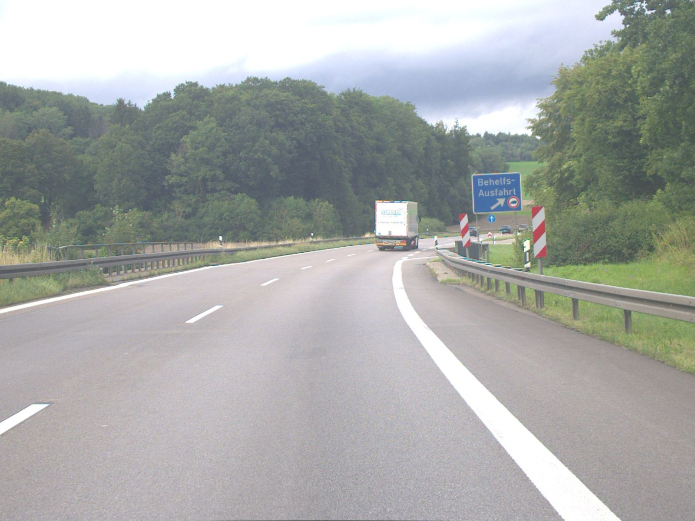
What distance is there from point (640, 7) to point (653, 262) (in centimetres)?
1222

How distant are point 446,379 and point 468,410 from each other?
2607 mm

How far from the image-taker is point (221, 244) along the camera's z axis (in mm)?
72799

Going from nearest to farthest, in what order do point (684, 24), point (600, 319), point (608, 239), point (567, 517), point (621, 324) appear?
point (567, 517) < point (621, 324) < point (600, 319) < point (684, 24) < point (608, 239)

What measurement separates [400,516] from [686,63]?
866 inches

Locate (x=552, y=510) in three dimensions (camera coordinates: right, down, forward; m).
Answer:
(1.15, 1.39, 8.36)

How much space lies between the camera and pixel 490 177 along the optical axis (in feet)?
250

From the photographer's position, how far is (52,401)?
13212 mm

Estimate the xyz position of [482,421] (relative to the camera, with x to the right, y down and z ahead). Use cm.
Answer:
(110, 131, 1219)

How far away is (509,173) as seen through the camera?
250 ft

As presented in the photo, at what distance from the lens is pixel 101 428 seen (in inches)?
446

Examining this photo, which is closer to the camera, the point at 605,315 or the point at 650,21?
the point at 605,315

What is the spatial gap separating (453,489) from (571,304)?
854 inches

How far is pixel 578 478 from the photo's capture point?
9.44 meters

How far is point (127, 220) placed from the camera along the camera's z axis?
6793 centimetres

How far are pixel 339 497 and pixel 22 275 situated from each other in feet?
81.6

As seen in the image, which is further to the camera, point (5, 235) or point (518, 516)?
point (5, 235)

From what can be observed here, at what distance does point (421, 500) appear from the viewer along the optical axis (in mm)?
8517

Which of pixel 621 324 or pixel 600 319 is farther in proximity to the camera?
pixel 600 319

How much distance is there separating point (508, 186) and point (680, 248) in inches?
1233

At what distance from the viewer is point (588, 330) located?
77.1 ft

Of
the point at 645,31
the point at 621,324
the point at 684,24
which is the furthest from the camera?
the point at 645,31

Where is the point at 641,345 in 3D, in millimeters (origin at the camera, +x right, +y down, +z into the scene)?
(3802, 1097, 19313)
